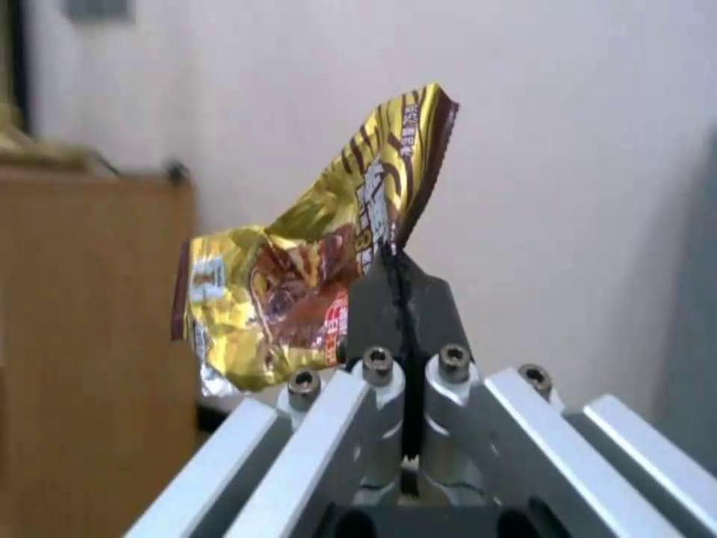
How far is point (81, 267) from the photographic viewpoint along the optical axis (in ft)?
1.626

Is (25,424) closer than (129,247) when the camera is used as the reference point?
Yes

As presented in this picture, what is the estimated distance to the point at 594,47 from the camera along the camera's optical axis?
0.579 metres

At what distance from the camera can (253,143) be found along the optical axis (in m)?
0.745

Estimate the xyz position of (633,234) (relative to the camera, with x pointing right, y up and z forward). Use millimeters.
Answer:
(446, 44, 592)

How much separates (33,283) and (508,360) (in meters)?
0.712

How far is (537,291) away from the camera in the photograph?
0.637m

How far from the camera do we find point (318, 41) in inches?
27.24

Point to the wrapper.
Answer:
(299,276)

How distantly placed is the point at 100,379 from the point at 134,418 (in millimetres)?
90

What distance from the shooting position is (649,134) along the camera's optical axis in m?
0.572

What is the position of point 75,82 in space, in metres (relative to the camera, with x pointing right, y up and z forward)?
(-0.663, 0.327, 0.837)

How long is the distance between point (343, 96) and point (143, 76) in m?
0.468

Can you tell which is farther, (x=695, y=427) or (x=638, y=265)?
(x=638, y=265)

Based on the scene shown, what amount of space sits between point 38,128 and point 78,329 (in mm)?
634

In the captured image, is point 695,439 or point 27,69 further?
point 27,69

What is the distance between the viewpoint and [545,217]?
2.042ft

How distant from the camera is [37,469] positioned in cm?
46.0
